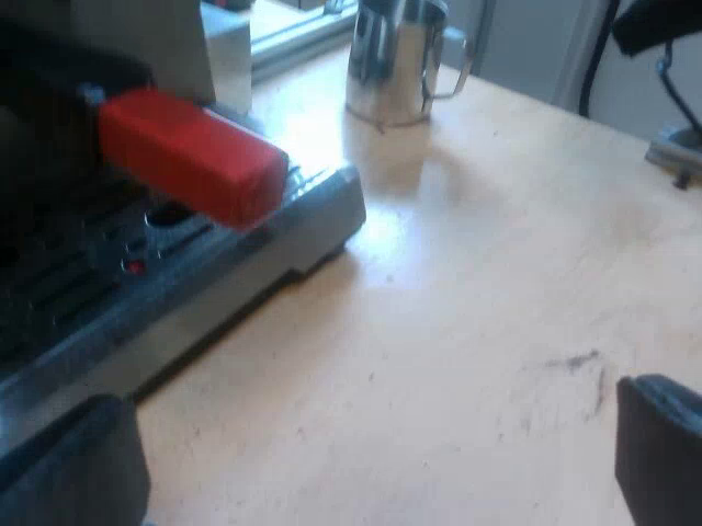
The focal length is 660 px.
Query: distance from camera to the shiny steel mug at pixel (394, 60)? Measure in inches. Roughly is fine.
Result: 21 inches
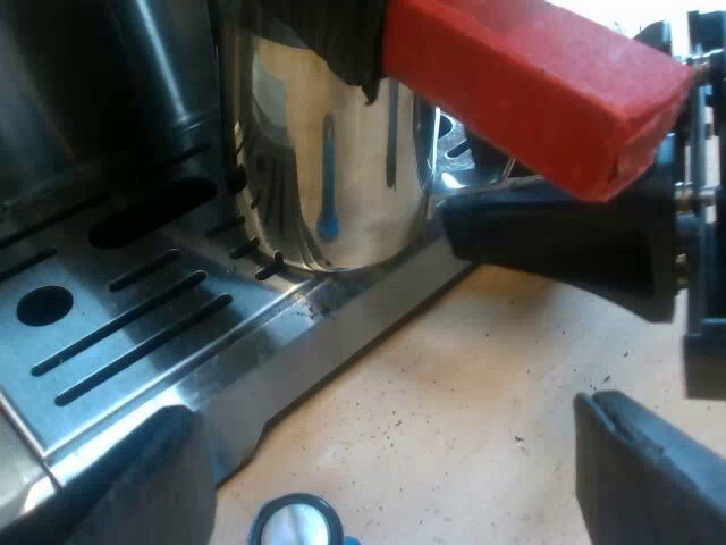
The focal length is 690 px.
Query: distance from camera to the blue tamper at pixel (295, 525)? Measure in inches. Roughly is fine.
Result: 7 inches
